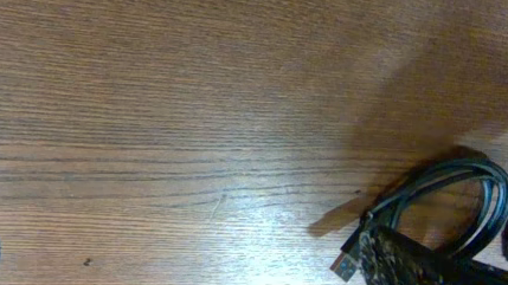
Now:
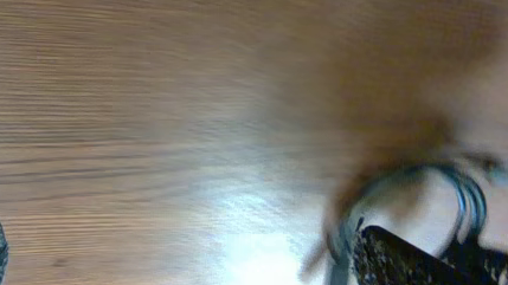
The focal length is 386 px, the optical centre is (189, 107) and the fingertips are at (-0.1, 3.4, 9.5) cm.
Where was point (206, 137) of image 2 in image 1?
[241, 147]
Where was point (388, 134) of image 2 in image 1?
[420, 155]
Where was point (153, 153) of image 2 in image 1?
[187, 160]
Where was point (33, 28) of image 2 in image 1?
[82, 31]
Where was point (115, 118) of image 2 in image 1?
[153, 123]
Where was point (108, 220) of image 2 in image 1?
[138, 223]
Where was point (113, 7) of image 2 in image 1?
[160, 15]
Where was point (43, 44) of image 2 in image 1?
[90, 47]
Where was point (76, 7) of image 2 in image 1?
[125, 13]
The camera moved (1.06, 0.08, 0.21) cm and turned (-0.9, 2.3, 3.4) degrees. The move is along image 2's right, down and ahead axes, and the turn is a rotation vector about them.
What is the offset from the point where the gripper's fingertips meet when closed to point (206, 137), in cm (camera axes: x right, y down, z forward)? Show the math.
Match in image 1: (241, 147)
Lens distortion: small
Corrected for the turn = (241, 147) rotated by (0.9, -2.3, -3.4) degrees = (227, 138)
Disparity in x = 227 − 206 = 21 px
Pixels from centre = 227 − 189 = 38 px
Depth = (focal length × move right − pixels from centre × move ahead) ÷ disparity = (386 × 1.06 − 38 × 0.21) ÷ 21 = (409.16 − 7.98) ÷ 21 = 401.18 ÷ 21 = 19.1 cm
Right of the camera = (x − centre x) × depth ÷ focal length = (206 − 189) × 19.1 ÷ 386 = 0.8 cm
Down from the camera = (y − centre y) × depth ÷ focal length = (137 − 107) × 19.1 ÷ 386 = 1.5 cm
Offset = (right, down, depth) − fingertips = (0.8, 1.5, 19.1) − (-0.1, 3.4, 9.5) = (0.9, -1.9, 9.6) cm
Between the fingers? no
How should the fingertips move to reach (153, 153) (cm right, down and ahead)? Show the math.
Match in image 1: (187, 160)
Lens distortion: small
Corrected for the turn = (187, 160) rotated by (0.9, -2.3, -3.4) degrees = (174, 154)
Disparity in x = 174 − 153 = 21 px
Pixels from centre = 174 − 189 = -15 px
Depth = (focal length × move right − pixels from centre × move ahead) ÷ disparity = (386 × 1.06 − (-15) × 0.21) ÷ 21 = (409.16 − (-3.15)) ÷ 21 = 412.31 ÷ 21 = 19.6 cm
Right of the camera = (x − centre x) × depth ÷ focal length = (153 − 189) × 19.6 ÷ 386 = -1.8 cm
Down from the camera = (y − centre y) × depth ÷ focal length = (153 − 107) × 19.6 ÷ 386 = 2.3 cm
Offset = (right, down, depth) − fingertips = (-1.8, 2.3, 19.6) − (-0.1, 3.4, 9.5) = (-1.7, -1.1, 10.1) cm
Between the fingers? no
